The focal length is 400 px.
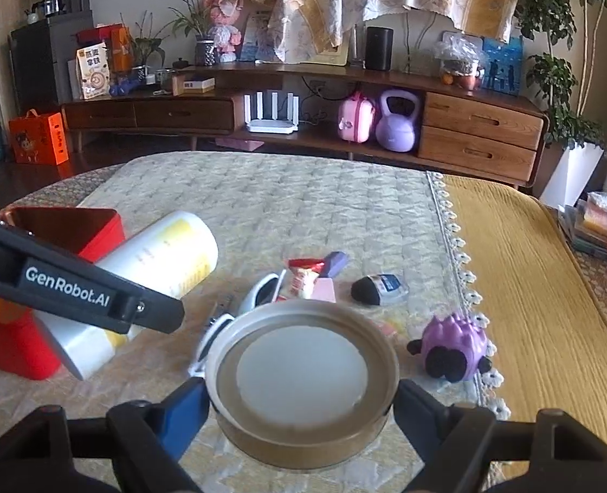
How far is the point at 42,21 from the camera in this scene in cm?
172.8

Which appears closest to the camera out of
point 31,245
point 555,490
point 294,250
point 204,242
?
point 555,490

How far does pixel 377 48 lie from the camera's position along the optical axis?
168.7 centimetres

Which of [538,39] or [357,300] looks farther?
[538,39]

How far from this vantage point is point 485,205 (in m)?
0.566

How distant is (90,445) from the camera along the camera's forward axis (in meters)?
0.076

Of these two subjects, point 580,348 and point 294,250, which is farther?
point 294,250

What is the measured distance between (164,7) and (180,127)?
2.567ft

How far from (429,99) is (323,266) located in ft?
4.541

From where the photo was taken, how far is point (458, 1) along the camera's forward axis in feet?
4.606

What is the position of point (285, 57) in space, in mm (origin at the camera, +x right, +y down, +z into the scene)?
(-86, -914, 1792)

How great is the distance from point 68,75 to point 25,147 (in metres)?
0.531

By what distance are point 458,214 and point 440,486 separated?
0.518 metres

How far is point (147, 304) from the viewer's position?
147mm

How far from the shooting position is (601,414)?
0.828 feet

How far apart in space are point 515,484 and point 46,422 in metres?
0.095

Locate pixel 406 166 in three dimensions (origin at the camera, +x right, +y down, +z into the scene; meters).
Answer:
(0.454, -0.364, 1.740)

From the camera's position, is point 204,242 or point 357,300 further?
point 357,300

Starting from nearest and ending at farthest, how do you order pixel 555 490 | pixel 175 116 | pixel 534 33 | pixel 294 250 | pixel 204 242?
1. pixel 555 490
2. pixel 204 242
3. pixel 294 250
4. pixel 534 33
5. pixel 175 116

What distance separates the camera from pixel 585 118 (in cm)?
139.4

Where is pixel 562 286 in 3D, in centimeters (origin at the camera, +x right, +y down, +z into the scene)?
(30.5, 3.9, 40.3)

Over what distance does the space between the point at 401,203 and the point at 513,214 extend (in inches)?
7.00

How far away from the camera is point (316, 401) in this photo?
0.129m
